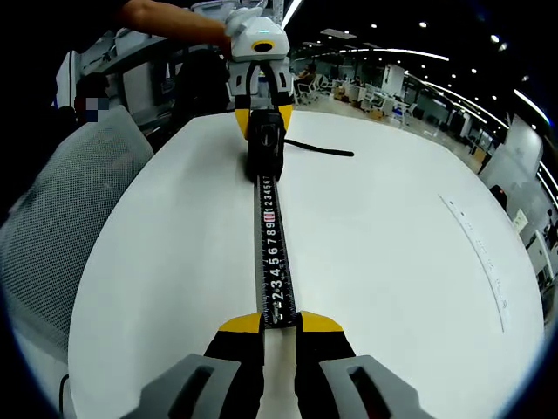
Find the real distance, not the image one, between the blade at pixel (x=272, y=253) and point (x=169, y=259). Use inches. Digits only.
4.0
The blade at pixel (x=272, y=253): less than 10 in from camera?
yep
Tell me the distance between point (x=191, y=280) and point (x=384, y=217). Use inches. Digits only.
9.0
